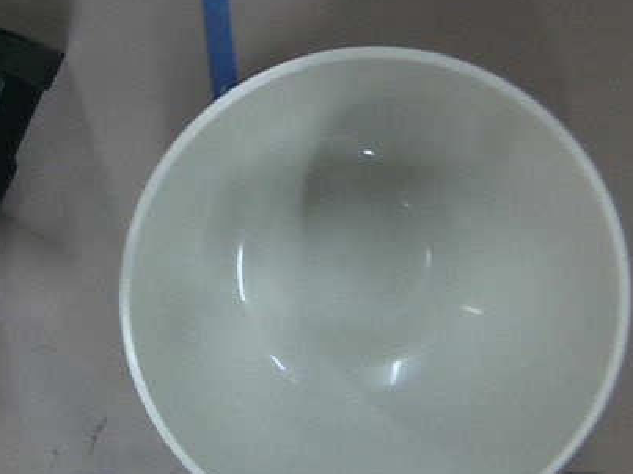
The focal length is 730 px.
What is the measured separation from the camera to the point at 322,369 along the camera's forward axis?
0.267 meters

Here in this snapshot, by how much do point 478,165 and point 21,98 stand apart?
0.149 meters

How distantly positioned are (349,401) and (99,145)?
0.128m

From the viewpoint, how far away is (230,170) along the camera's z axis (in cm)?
23.5

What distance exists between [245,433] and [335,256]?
6.9 centimetres

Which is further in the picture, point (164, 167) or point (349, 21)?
point (349, 21)

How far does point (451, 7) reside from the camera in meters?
0.250

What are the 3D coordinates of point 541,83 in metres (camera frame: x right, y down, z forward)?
(0.078, -0.053, 0.257)

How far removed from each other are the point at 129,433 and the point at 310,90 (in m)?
0.148

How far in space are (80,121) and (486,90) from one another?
0.136m

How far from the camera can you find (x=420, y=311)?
0.267m

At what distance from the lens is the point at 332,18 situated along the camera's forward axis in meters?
0.248

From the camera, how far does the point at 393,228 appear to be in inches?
10.33

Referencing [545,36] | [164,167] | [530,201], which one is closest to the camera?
[164,167]

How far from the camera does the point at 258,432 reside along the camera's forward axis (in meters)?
0.241

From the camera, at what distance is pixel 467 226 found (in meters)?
0.264

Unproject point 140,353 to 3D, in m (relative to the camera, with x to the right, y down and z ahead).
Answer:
(-0.049, 0.032, 0.199)

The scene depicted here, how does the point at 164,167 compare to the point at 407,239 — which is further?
the point at 407,239

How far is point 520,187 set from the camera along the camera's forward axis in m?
0.233

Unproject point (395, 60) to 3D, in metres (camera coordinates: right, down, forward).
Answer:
(0.021, -0.047, 0.192)

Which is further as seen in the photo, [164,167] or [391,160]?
[391,160]

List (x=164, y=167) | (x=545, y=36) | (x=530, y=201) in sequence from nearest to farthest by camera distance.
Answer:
1. (x=164, y=167)
2. (x=530, y=201)
3. (x=545, y=36)

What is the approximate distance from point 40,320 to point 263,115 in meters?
0.117
